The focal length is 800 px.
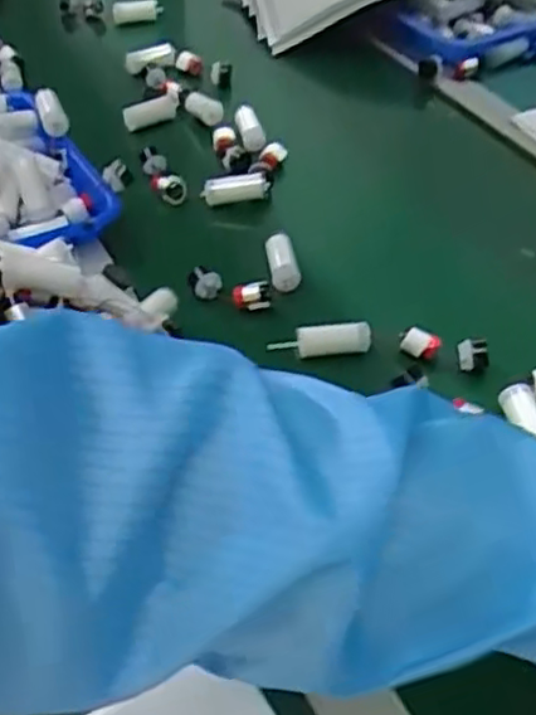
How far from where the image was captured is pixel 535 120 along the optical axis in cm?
83.9

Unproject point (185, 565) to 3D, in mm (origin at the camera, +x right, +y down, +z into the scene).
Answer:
(-26, 66, 249)

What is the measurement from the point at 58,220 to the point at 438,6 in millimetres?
560

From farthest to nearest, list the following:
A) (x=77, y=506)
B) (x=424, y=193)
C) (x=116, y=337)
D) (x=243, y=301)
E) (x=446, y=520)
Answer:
(x=424, y=193), (x=243, y=301), (x=446, y=520), (x=116, y=337), (x=77, y=506)

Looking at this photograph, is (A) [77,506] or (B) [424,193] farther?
(B) [424,193]

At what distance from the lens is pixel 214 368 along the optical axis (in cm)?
26.1

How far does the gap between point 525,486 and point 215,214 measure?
49.1 centimetres

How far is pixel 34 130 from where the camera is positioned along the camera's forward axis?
73.1cm

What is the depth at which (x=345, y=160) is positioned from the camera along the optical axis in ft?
3.356

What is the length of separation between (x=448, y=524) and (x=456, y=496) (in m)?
0.013

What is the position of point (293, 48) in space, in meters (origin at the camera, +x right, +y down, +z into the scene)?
(0.029, -0.351, 0.982)

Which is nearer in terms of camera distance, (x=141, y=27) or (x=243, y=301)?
(x=243, y=301)

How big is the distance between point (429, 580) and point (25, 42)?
3.334 feet

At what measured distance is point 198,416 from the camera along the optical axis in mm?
250

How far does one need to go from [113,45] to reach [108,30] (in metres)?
0.028

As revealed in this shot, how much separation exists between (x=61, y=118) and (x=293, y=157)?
390 mm

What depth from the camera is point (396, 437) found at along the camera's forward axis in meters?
0.288

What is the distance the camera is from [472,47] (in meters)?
0.933

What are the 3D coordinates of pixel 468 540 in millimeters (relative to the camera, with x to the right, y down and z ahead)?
(73, 67, 287)

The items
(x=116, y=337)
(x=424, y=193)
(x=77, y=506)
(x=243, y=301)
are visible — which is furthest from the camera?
(x=424, y=193)

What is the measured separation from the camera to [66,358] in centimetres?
22.9

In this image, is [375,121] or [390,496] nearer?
[390,496]

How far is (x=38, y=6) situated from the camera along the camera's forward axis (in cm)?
106.9
